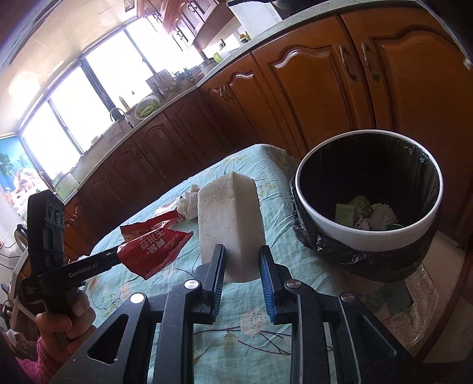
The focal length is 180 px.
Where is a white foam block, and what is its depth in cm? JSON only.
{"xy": [231, 219], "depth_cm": 12.0}
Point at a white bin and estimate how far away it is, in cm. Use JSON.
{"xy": [369, 233], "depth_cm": 12.4}
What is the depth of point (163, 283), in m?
0.254
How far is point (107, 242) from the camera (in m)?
0.537
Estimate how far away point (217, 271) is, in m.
0.093
